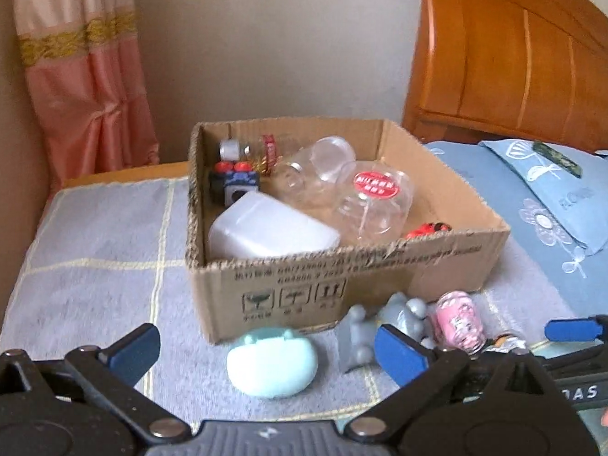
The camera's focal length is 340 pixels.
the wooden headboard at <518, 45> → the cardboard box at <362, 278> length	38.3 inches
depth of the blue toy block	12.8 inches
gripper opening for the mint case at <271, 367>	2.4 inches
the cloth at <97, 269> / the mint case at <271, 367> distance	7.2 inches
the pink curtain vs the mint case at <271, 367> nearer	The mint case
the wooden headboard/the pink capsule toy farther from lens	The wooden headboard
